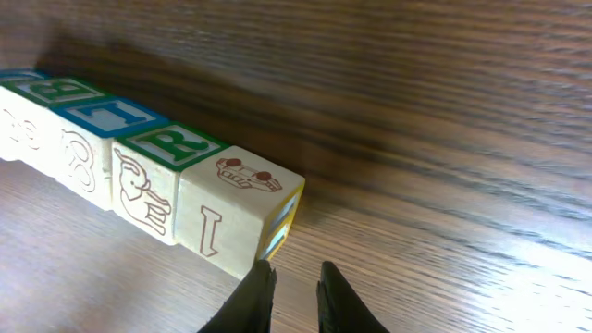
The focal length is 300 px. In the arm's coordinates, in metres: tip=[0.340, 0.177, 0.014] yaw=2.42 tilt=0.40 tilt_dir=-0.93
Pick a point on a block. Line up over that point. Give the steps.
Block: pixel (239, 191)
Where the gripper would land: (317, 237)
Error right in the image ≈ -0.016 m
Error up in the image ≈ 0.029 m
Image right, in the arm's axes = (cos(yaw), sin(yaw)) = (cos(2.42), sin(2.42)) = (-0.751, 0.661)
Image up, in the arm's axes = (-sin(yaw), cos(yaw)) = (-0.661, -0.751)
Move = error right × image right + error up × image up = -0.016 × (-0.751, 0.661) + 0.029 × (-0.661, -0.751) = (-0.007, -0.032) m
Goal = tip + move = (0.340, 0.177) + (-0.007, -0.032) = (0.333, 0.145) m
Length of the move = √((-0.007)² + (-0.032)²) = 0.033 m
Lined up already (within 0.02 m)? 0.033 ≥ 0.02, so no
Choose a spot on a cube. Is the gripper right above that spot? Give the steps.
Cube: pixel (97, 120)
Where the gripper would land: (317, 237)
Error right in the image ≈ -0.072 m
Error up in the image ≈ 0.045 m
Image right, in the arm's axes = (cos(yaw), sin(yaw)) = (cos(2.42), sin(2.42)) = (-0.751, 0.661)
Image up, in the arm's axes = (-sin(yaw), cos(yaw)) = (-0.661, -0.751)
Move = error right × image right + error up × image up = -0.072 × (-0.751, 0.661) + 0.045 × (-0.661, -0.751) = (0.024, -0.081) m
Goal = tip + move = (0.340, 0.177) + (0.024, -0.081) = (0.364, 0.096) m
Length of the move = √(0.024² + (-0.081)²) = 0.084 m
Lined up (within 0.02 m)? 0.084 ≥ 0.02, so no
